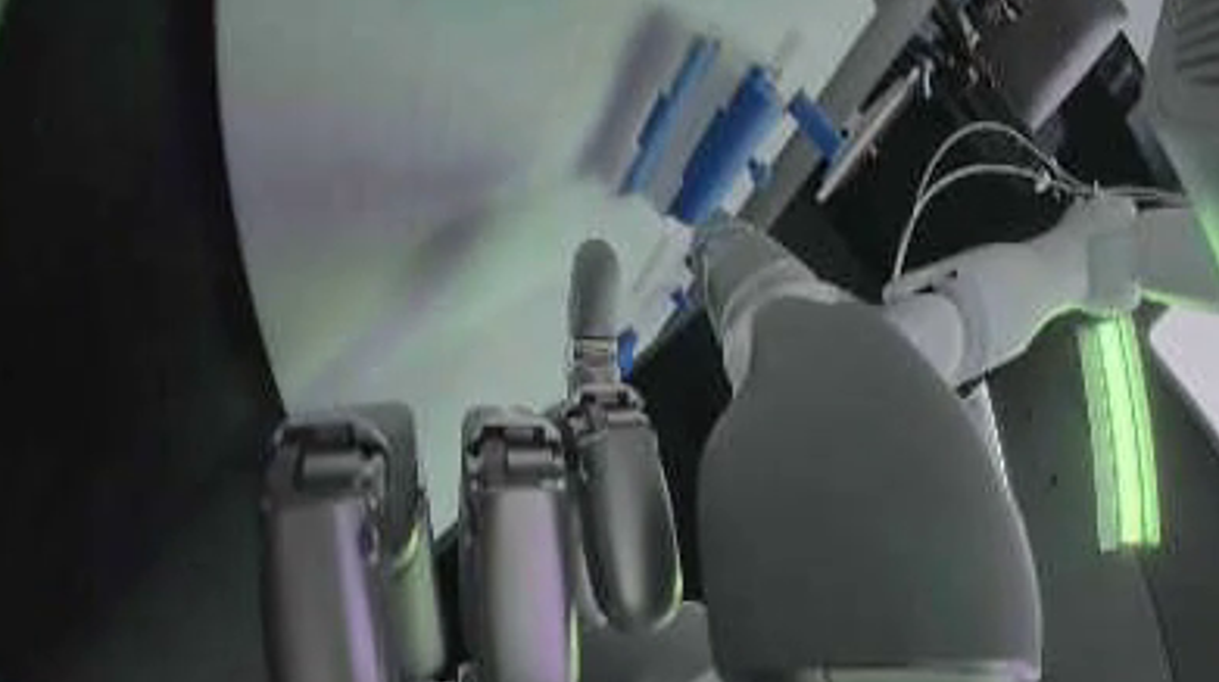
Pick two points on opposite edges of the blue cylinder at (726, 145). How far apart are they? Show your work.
True size: about 6.2 cm
Edge pixels: (677, 219), (772, 80)
Size in the image = sqrt((772 - 677)^2 + (219 - 80)^2) = 168 px
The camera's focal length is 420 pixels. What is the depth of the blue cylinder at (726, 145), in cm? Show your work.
Depth = focal length * true size / size in the image = 420 * 6.2 / 168 = 15.5 cm
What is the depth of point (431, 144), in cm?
8.1
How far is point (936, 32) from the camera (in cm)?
68.1
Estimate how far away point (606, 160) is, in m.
0.148
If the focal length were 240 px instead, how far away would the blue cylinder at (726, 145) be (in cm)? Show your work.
Depth = focal length * true size / size in the image = 240 * 6.2 / 168 = 8.9 cm
